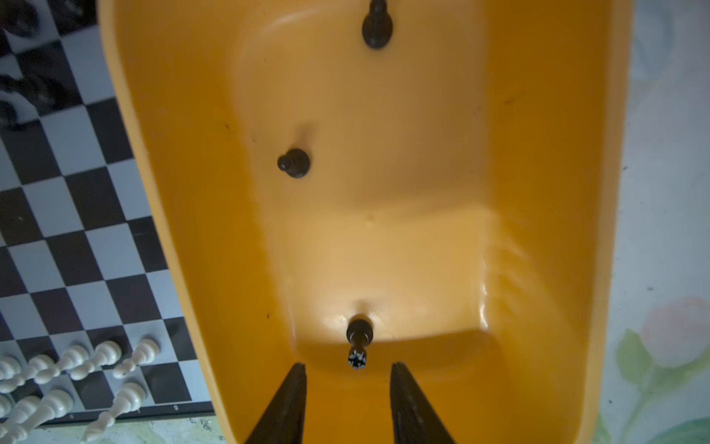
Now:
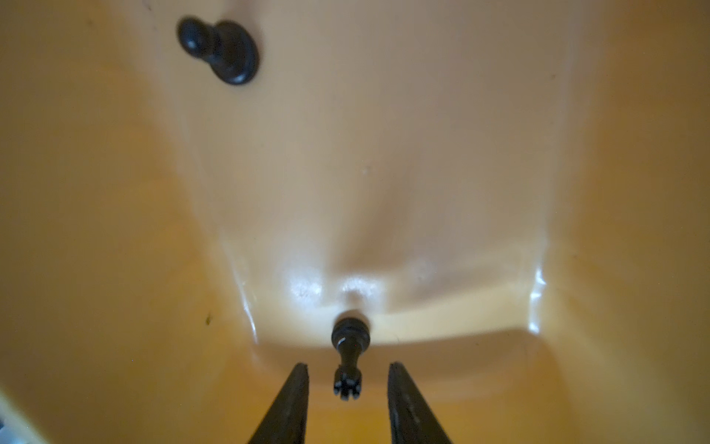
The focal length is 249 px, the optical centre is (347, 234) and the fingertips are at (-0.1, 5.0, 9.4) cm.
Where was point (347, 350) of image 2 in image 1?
[357, 338]
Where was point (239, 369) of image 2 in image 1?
[282, 352]
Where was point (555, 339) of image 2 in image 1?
[498, 334]
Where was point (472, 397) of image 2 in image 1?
[448, 381]
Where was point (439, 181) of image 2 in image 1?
[412, 231]
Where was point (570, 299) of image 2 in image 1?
[502, 304]
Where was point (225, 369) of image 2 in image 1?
[274, 352]
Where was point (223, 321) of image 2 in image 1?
[276, 318]
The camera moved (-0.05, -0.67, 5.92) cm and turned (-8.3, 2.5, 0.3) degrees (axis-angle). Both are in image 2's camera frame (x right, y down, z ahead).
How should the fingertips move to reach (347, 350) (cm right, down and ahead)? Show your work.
Same point in image 1: (357, 338)
Lens distortion: small
Corrected for the turn = (357, 338) rotated by (8.3, -2.5, -0.3) degrees = (346, 298)
Disparity in y = 298 - 350 = -52 px
Pixels from centre = 298 - 234 = 64 px
Depth = (focal length × move down - pixels from centre × move ahead) / disparity = (249 × (-0.67) - 64 × 5.92) / (-52) = (-166.83 - 378.88) / (-52) = -545.71 / (-52) = 10.5 cm
Right of the camera ≈ 0.0 cm
Down from the camera ≈ 4.5 cm
From the fingertips = (right, down, depth) - fingertips = (0.0, 4.5, 10.5) - (-0.1, 5.0, 9.4) = (0.1, -0.5, 1.1) cm
Is that point where the fingertips would close? maybe
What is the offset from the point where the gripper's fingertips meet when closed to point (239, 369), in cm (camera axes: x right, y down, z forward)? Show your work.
Same point in image 1: (282, 352)
Lens distortion: small
Corrected for the turn = (282, 352) rotated by (8.3, -2.5, -0.3) degrees = (275, 312)
Disparity in y = 312 - 369 = -57 px
Pixels from centre = 312 - 234 = 78 px
Depth = (focal length × move down - pixels from centre × move ahead) / disparity = (249 × (-0.67) - 78 × 5.92) / (-57) = (-166.83 - 461.76) / (-57) = -628.59 / (-57) = 11.0 cm
Right of the camera ≈ -4.8 cm
Down from the camera ≈ 5.5 cm
From the fingertips = (right, down, depth) - fingertips = (-4.8, 5.5, 11.0) - (-0.1, 5.0, 9.4) = (-4.7, 0.5, 1.6) cm
Is that point where the fingertips would close? maybe
